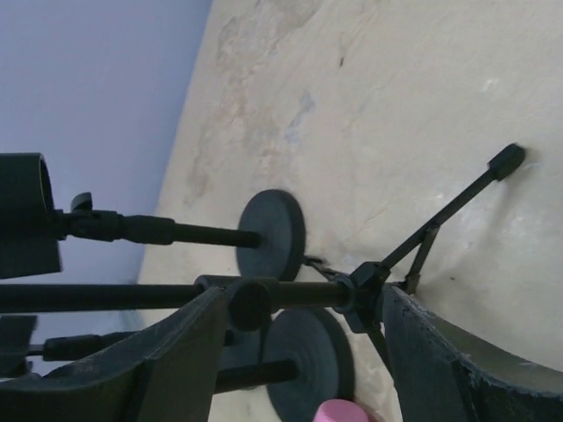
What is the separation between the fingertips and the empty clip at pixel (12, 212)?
216 mm from the fingertips.
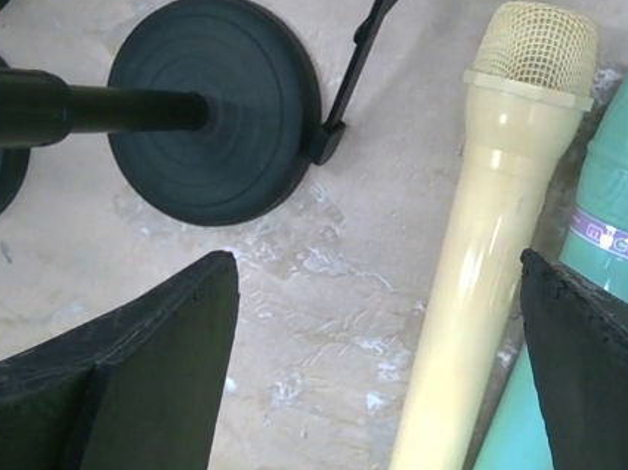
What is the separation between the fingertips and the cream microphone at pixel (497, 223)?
107 mm from the fingertips.
